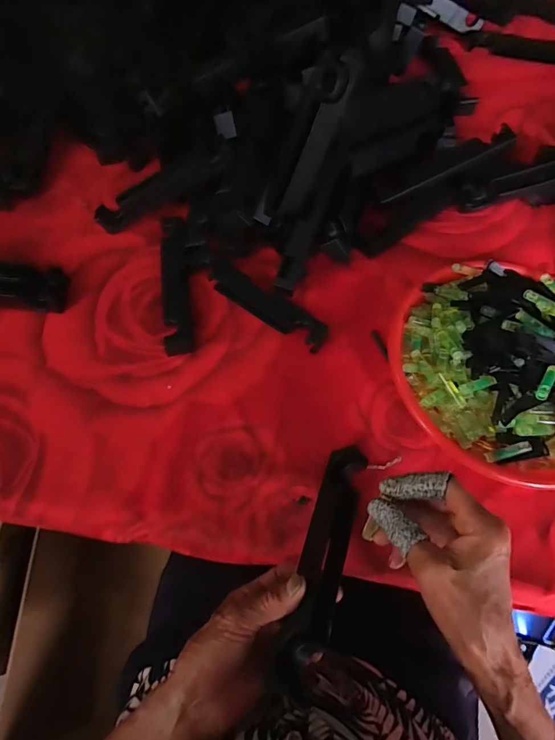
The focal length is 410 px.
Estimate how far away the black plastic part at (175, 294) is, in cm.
49.5
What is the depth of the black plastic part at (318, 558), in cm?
33.1
